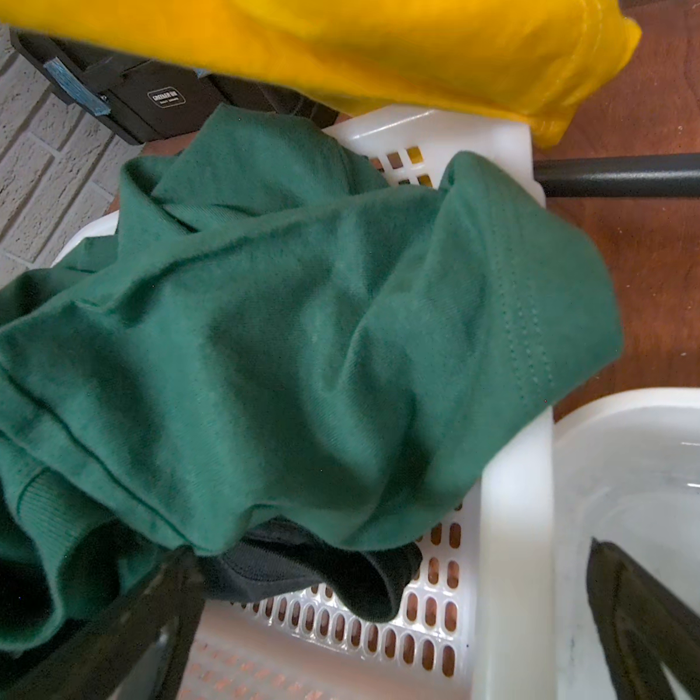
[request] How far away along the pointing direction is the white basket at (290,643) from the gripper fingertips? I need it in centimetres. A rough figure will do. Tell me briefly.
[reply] 5 centimetres ahead.
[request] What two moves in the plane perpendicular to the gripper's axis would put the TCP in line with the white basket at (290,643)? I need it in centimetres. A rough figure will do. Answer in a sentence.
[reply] Move 6 centimetres left and 13 centimetres down.
